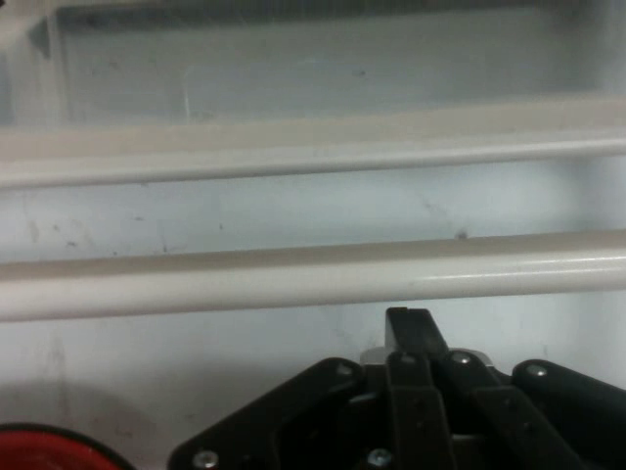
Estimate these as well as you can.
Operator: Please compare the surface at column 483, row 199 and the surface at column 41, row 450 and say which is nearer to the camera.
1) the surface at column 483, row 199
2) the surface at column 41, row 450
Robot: 2
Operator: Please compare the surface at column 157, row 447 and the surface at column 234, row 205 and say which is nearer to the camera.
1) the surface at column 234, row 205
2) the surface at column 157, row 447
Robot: 2
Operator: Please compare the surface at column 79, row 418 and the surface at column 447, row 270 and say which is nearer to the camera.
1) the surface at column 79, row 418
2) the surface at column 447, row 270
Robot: 2
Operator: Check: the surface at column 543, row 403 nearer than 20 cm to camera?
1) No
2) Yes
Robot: 2
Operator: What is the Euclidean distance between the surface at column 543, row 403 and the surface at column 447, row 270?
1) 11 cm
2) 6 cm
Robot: 2
